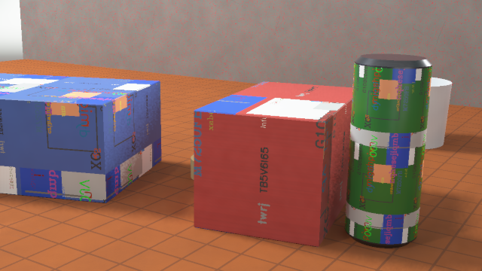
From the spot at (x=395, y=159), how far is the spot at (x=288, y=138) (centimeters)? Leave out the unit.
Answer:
7.4
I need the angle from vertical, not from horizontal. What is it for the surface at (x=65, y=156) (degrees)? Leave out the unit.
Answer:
0
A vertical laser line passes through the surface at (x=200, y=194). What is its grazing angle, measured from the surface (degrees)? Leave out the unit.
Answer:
0
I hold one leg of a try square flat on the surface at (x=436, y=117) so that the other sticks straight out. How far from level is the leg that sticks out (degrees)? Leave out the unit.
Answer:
2
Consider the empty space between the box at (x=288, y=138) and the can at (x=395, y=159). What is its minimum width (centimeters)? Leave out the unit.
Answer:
1.1
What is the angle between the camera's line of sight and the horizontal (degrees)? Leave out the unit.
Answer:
13
